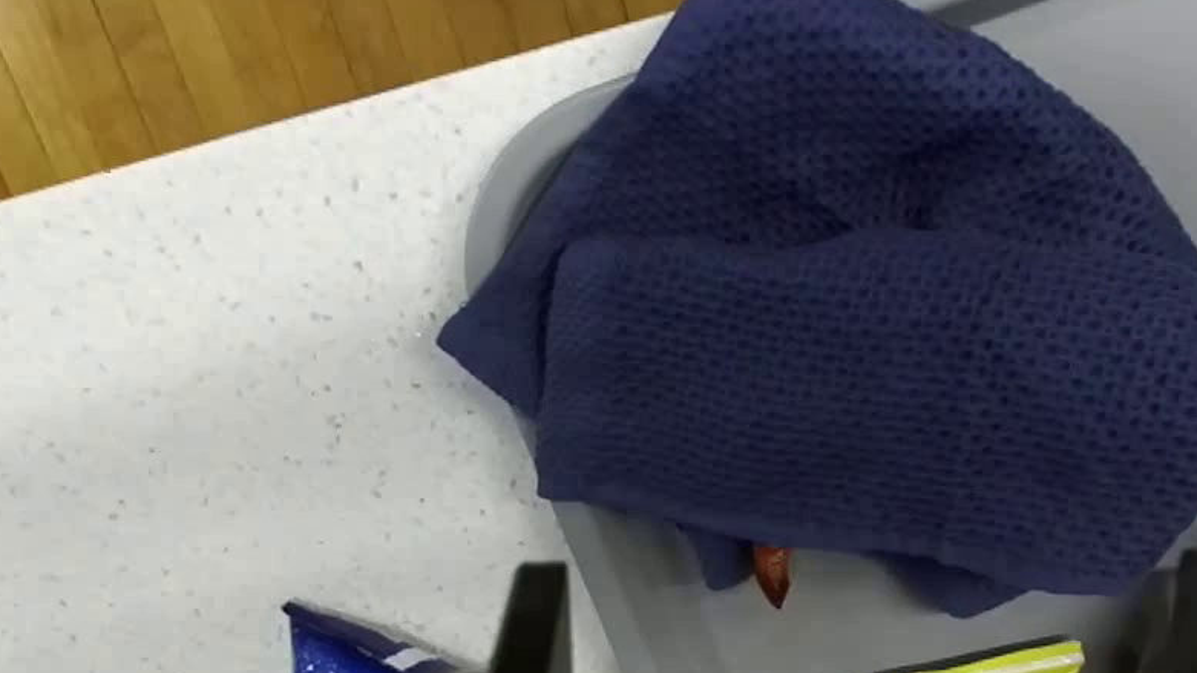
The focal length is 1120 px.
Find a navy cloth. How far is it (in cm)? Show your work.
Location: (852, 322)
Endpoints: (586, 136), (1160, 556)
Size in pixels = sqrt((1160 - 586)^2 + (556 - 136)^2) = 711 px
Actual size: about 19.9 cm
Distance from the camera = focal length * actual size / size in pixels = 1120 * 19.9 / 711 = 31.3 cm
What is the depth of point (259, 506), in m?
0.40
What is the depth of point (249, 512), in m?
0.40
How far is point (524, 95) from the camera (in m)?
0.34
